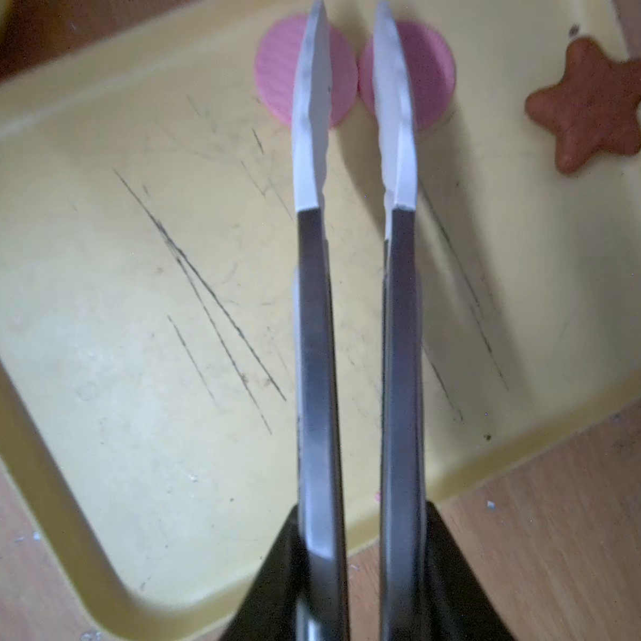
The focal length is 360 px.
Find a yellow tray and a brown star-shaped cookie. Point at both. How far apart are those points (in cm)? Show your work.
Yellow tray: at (86, 332), depth ≈ 15.3 cm
Brown star-shaped cookie: at (588, 108), depth ≈ 15.6 cm
Difference in the image plane ≈ 23.5 cm
Depth difference = 15.6 − 15.3 = 0.3 cm
Straight-line distance = √(difference in the image plane² + depth difference²) = √(23.5² + 0.3²) = 23.5 cm
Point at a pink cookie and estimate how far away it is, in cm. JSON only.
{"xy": [281, 41], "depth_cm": 14.9}
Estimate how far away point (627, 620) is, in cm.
19.1
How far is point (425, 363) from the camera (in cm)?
16.9
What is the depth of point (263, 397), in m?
0.162
